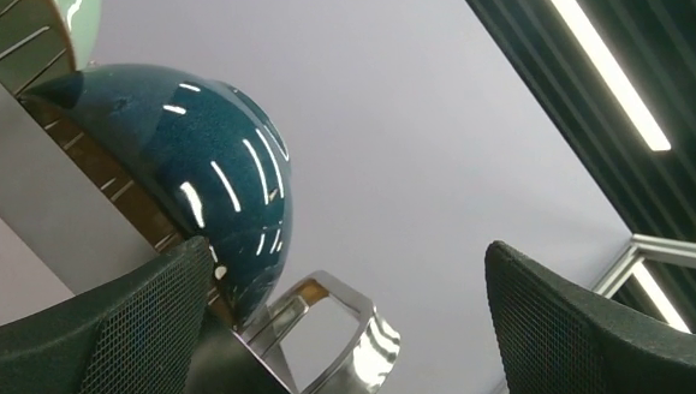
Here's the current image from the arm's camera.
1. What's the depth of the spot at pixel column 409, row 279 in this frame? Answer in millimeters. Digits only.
866
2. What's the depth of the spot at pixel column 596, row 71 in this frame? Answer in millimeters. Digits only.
2414
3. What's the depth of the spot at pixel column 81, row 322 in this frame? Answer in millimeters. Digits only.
83
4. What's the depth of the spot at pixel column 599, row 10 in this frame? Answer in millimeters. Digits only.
2182
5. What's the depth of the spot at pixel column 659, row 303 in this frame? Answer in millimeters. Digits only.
3251
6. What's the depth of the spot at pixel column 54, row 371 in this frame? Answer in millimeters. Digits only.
70
